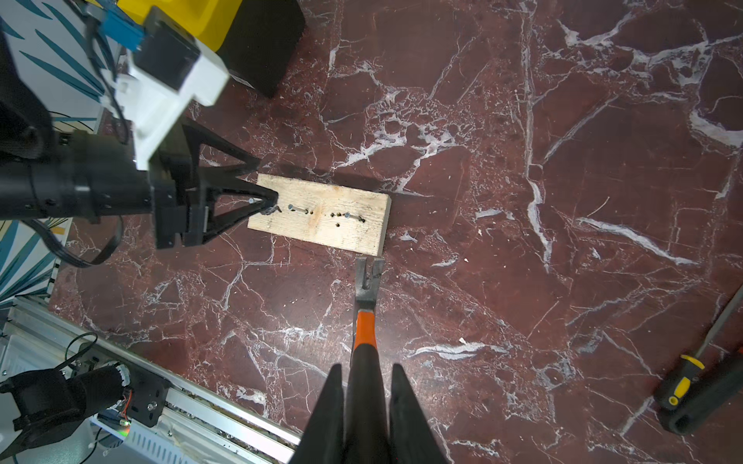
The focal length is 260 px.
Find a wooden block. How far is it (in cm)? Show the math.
Pixel: (349, 234)
Edge pixels: (314, 242), (325, 184)
Size in pixels = √((325 − 314)² + (242 − 184)²) = 59 px
Actual size ≈ 7.8 cm
Depth = focal length × actual size ÷ size in pixels = 260 × 7.8 ÷ 59 = 34.4 cm
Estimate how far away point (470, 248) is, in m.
0.358
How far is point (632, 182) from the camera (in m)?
0.325
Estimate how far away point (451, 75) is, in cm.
38.4
